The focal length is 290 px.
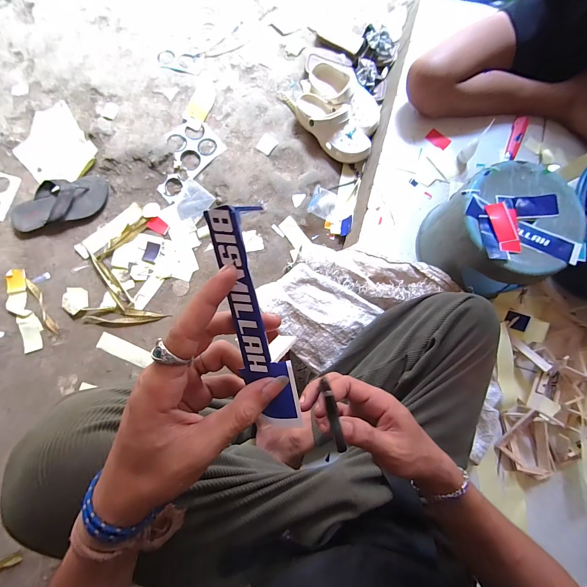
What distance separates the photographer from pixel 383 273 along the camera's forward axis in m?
0.597

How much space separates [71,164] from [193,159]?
1.098 ft

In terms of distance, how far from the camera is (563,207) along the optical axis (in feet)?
1.679

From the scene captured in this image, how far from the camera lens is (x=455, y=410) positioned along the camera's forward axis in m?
0.452

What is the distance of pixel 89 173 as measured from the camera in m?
0.830

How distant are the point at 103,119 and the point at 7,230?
16.06 inches

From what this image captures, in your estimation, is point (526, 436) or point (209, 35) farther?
point (209, 35)

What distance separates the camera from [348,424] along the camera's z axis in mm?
246

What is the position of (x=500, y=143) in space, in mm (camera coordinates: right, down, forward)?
(531, -380, 729)

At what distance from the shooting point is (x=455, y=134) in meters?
0.727

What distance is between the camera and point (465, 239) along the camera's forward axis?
1.698 ft

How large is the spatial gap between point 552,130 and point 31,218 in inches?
54.59

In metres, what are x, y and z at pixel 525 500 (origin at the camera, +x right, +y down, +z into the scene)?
(0.480, 0.428, 0.565)

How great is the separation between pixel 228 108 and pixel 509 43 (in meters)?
0.703

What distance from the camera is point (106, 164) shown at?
82.8 centimetres

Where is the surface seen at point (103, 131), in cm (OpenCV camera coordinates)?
(-53.0, -45.1, 82.6)

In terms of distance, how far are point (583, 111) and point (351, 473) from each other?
0.989 m

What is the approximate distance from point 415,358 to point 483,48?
2.306 feet

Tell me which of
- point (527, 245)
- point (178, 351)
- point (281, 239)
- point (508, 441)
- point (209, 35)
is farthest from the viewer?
point (209, 35)

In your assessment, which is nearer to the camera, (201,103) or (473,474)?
(473,474)

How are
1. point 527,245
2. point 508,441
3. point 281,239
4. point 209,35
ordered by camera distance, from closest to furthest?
point 527,245 < point 508,441 < point 281,239 < point 209,35

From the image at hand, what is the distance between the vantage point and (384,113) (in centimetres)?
79.7

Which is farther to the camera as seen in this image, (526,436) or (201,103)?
(201,103)
